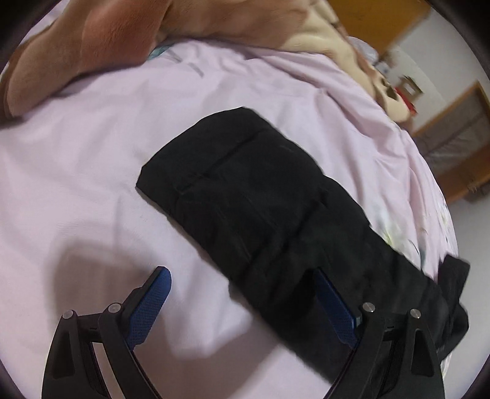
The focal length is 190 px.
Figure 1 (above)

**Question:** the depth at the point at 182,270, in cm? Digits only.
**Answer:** 11.3

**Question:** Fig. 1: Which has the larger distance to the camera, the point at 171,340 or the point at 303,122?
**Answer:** point at 303,122

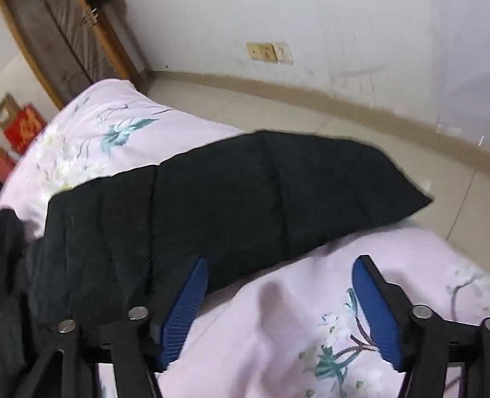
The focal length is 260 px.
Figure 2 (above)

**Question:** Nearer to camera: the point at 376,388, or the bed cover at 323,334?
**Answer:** point at 376,388

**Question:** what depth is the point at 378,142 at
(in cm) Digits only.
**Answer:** 79.3

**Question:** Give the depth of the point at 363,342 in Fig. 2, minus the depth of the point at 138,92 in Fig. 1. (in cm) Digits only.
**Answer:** -2.9

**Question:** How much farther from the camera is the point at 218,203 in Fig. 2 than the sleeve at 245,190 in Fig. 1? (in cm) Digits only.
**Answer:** 7.2

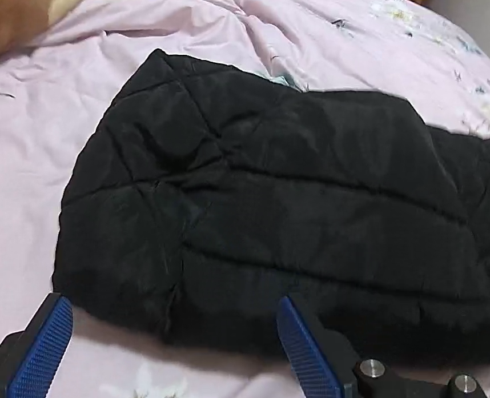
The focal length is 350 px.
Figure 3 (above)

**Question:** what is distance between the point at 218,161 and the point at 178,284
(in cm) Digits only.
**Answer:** 9.8

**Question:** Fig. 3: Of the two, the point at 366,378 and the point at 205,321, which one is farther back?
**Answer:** point at 205,321

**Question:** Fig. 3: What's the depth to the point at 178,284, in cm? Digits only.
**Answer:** 22.6

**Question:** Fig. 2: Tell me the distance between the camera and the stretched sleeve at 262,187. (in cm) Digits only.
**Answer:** 19.9

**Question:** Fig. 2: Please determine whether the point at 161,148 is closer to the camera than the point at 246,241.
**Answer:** no

